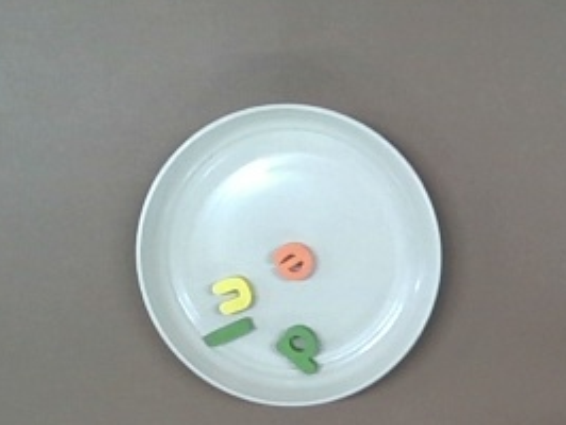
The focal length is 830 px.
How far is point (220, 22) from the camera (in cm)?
53.4
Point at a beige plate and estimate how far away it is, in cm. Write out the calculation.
Location: (345, 194)
Edge pixels: (135, 256), (441, 256)
Span in the image = 441 − 135 = 306 px
True span ≈ 20.0 cm
Depth = focal length × true span ÷ span in the image = 830 × 20.0 ÷ 306 = 54.2 cm
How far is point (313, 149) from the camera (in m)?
0.540
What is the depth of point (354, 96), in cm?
54.3
